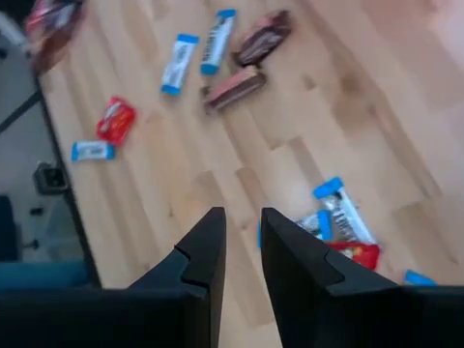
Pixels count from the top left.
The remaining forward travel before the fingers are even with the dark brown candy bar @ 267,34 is 347 mm.
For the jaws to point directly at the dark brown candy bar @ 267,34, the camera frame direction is up.
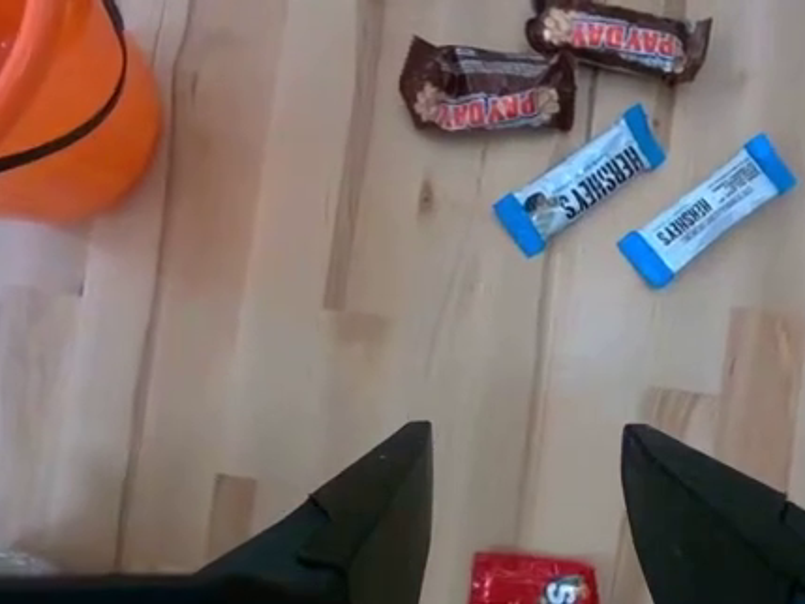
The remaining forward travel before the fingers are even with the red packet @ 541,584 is 159 mm.
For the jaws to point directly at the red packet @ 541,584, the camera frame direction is down.
